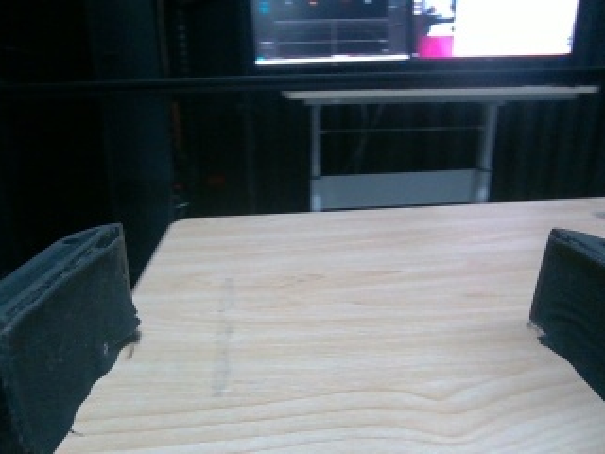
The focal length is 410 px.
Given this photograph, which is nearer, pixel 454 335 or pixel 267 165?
pixel 454 335

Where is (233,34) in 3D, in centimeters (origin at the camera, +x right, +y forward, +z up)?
(-21.4, 125.5, 59.1)

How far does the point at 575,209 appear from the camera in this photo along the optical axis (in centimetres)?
55.2

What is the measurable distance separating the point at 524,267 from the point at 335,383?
23.7 cm

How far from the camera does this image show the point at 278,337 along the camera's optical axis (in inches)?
11.13

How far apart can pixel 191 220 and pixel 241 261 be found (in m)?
0.16

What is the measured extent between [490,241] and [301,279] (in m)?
0.22

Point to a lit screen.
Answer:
[418, 29]

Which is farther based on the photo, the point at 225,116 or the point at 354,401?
the point at 225,116

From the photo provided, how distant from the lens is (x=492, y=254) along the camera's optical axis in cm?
41.2

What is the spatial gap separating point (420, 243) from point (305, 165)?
3.897 ft

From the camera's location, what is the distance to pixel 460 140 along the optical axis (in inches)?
63.53

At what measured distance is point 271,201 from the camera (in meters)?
1.62

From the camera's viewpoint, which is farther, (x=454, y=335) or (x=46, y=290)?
(x=454, y=335)

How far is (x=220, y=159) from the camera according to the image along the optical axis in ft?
4.97

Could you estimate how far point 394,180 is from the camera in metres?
1.72

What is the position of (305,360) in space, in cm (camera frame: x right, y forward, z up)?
(0.2, 25.8, -8.4)

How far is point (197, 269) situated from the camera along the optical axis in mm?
391
